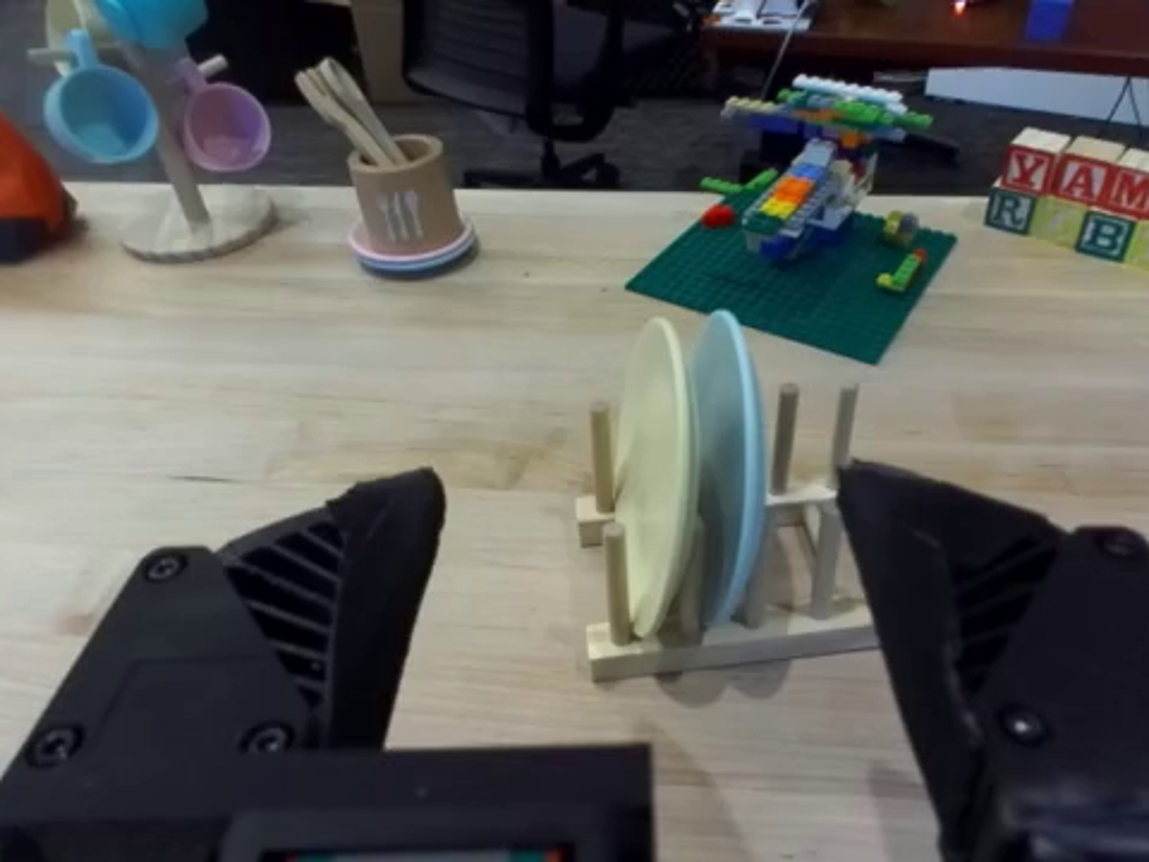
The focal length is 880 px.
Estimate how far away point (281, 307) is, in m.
0.531
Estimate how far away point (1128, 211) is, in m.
0.538
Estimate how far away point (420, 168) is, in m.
0.522
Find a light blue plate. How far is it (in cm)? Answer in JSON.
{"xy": [733, 477], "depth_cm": 27.8}
